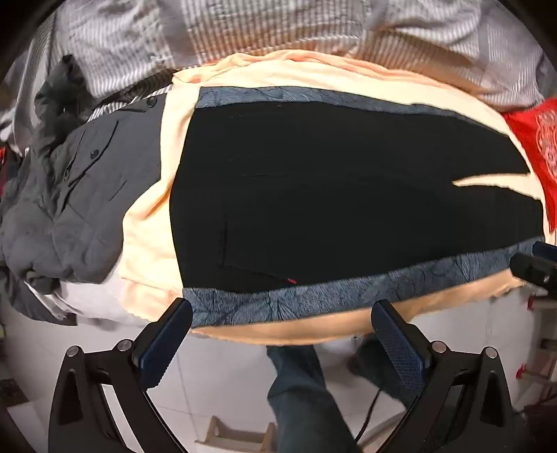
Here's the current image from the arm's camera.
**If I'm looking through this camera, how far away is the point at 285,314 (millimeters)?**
~225 millimeters

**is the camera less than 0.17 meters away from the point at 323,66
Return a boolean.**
false

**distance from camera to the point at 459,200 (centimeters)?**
~20.0 centimeters

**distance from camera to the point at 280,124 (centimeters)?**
~24.9 centimeters

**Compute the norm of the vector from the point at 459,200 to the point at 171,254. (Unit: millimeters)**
~381 millimeters

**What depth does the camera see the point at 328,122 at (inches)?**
~9.6 inches

